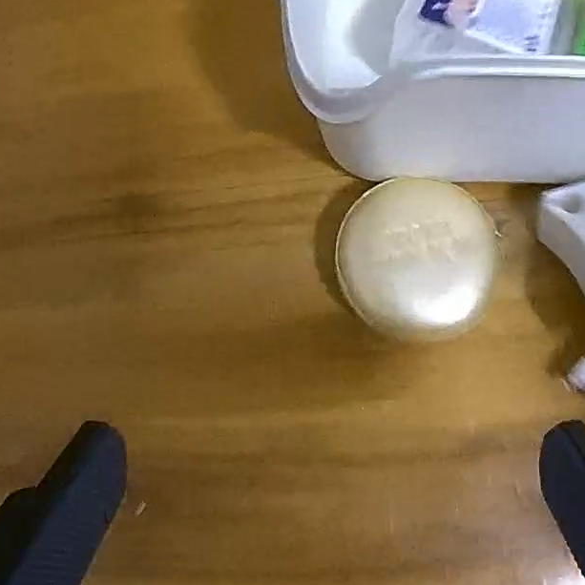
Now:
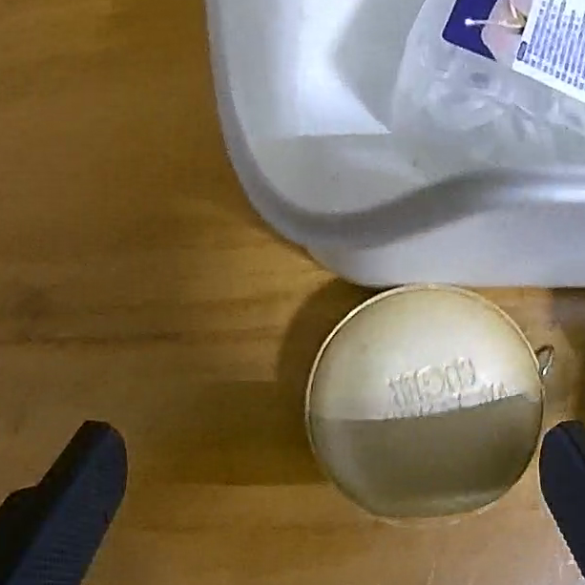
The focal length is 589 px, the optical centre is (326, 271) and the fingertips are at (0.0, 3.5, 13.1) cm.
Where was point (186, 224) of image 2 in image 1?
[246, 150]
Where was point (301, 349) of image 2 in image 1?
[330, 227]
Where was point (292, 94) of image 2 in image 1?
[322, 49]
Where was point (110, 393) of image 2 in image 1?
[191, 265]
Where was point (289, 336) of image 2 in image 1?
[322, 219]
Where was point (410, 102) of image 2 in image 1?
[399, 60]
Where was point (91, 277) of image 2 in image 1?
[176, 187]
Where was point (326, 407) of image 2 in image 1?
[348, 253]
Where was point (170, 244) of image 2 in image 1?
[234, 163]
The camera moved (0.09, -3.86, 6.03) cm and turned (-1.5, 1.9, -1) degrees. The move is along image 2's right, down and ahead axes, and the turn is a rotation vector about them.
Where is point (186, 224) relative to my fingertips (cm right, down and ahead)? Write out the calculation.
In image 1: (246, 150)
Lens distortion: small
With the camera's turn undone = (246, 150) rotated by (1.5, -1.9, 1) degrees = (228, 132)
Parallax in y = 132 - 224 = -92 px
Pixels from centre = 132 - 271 = -139 px
Depth = (focal length * move down - pixels from centre * move ahead) / parallax = (589 * (-3.86) - (-139) * 6.03) / (-92) = (-2273.54 - (-838.17)) / (-92) = -1435.37 / (-92) = 15.6 cm
Right of the camera = (x - centre x) * depth / focal length = (186 - 326) * 15.6 / 589 = -3.7 cm
Down from the camera = (y - centre y) * depth / focal length = (224 - 271) * 15.6 / 589 = -1.2 cm
From the fingertips = (right, down, depth) - fingertips = (-3.7, -1.2, 15.6) - (0.0, 3.5, 13.1) = (-3.7, -4.7, 2.5) cm
Is that point where the fingertips would close? no
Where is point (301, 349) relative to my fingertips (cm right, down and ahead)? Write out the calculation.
In image 1: (330, 227)
Lens distortion: small
With the camera's turn undone = (330, 227) rotated by (1.5, -1.9, 1) degrees = (311, 211)
Parallax in y = 211 - 349 = -138 px
Pixels from centre = 211 - 271 = -60 px
Depth = (focal length * move down - pixels from centre * move ahead) / parallax = (589 * (-3.86) - (-60) * 6.03) / (-138) = (-2273.54 - (-361.8)) / (-138) = -1911.74 / (-138) = 13.9 cm
Right of the camera = (x - centre x) * depth / focal length = (301 - 326) * 13.9 / 589 = -0.6 cm
Down from the camera = (y - centre y) * depth / focal length = (349 - 271) * 13.9 / 589 = 1.8 cm
From the fingertips = (right, down, depth) - fingertips = (-0.6, 1.8, 13.9) - (0.0, 3.5, 13.1) = (-0.6, -1.7, 0.8) cm
Is that point where the fingertips would close? maybe
